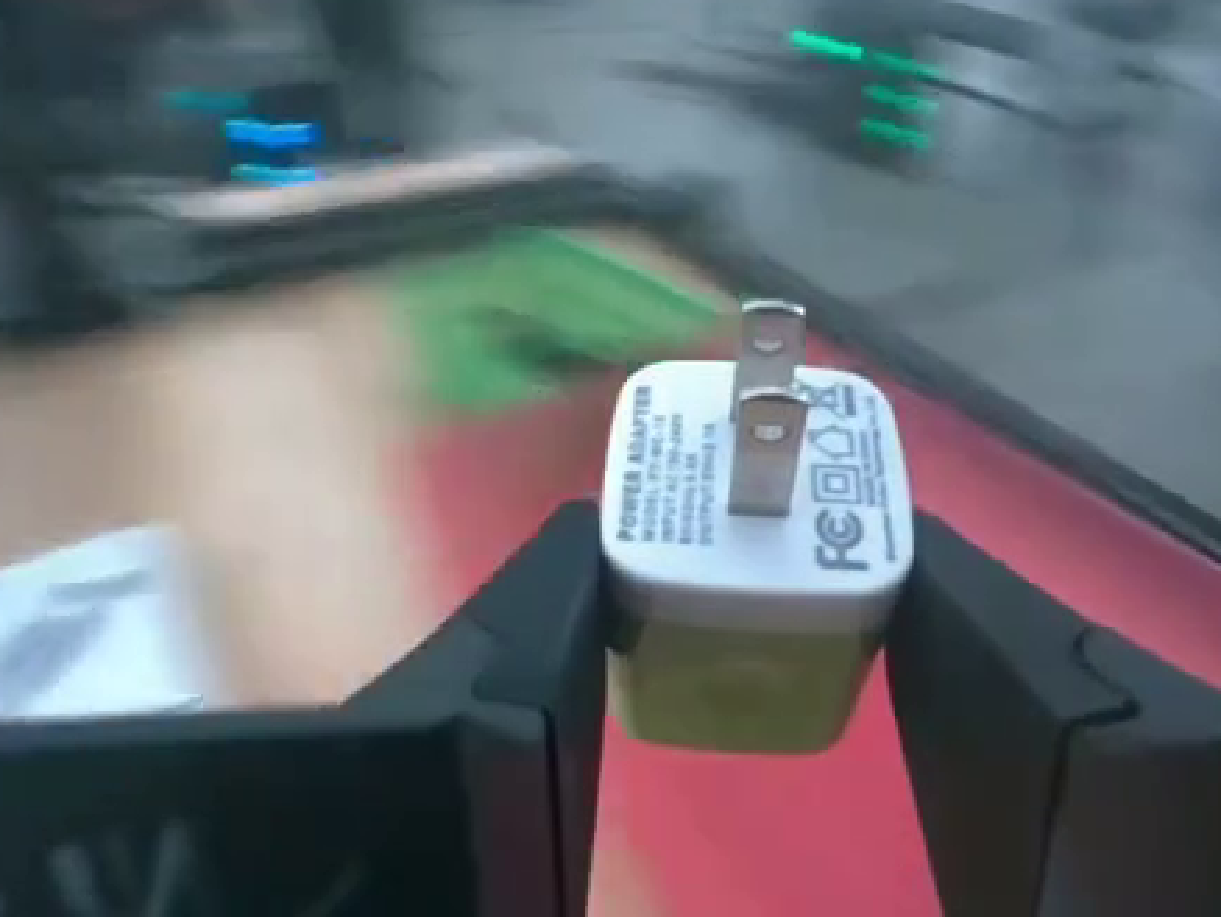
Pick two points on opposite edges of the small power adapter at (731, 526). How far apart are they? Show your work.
Physical size: about 3.1 cm
Edges: (603, 526), (912, 526)
Size in the image = 912 - 603 = 309 px
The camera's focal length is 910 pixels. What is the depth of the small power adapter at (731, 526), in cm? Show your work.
Distance from the camera = focal length * physical size / size in the image = 910 * 3.1 / 309 = 9.1 cm
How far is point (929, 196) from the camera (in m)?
3.203
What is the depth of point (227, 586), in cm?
35.1
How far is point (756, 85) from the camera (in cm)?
387.4
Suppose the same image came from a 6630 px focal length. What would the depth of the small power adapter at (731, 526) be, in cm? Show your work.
Distance from the camera = focal length * physical size / size in the image = 6630 * 3.1 / 309 = 66.5 cm
